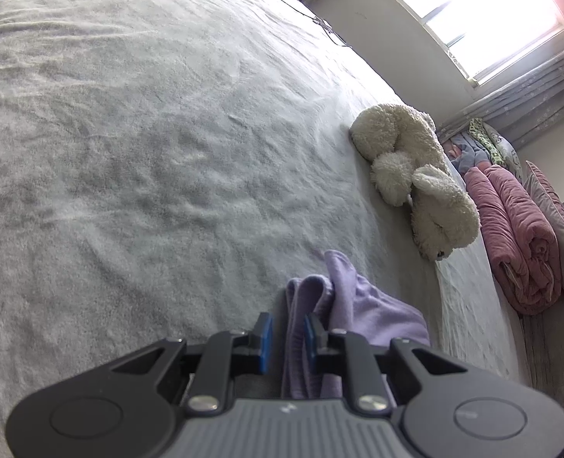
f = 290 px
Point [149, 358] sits 79 mm from the camera.
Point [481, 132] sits 1725 mm from the camera.
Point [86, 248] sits 125 mm from the camera.
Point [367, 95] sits 711 mm from the camera.
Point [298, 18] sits 798 mm from the camera.
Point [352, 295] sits 179 mm from the camera.
